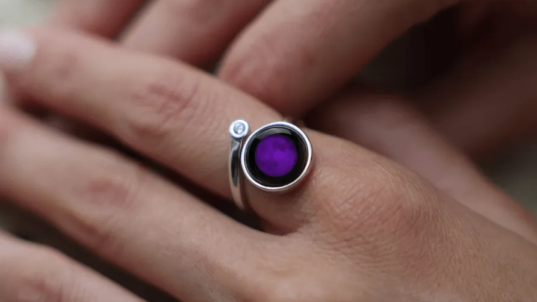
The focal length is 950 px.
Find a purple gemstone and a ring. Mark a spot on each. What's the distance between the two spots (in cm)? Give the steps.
Purple gemstone: pixel (276, 155), depth: about 18.0 cm
Ring: pixel (267, 157), depth: about 18.0 cm
Gap across the image: about 0.2 cm
Depth gap = 18.0 - 18.0 = 0.0 cm
Total distance = sqrt(gap across the image^2 + depth gap^2) = sqrt(0.2^2 + 0.0^2) = 0.2 cm
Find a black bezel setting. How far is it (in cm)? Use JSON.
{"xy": [287, 178], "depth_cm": 18.0}
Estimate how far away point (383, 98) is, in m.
0.208
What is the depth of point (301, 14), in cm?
19.3
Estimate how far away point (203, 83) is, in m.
0.194
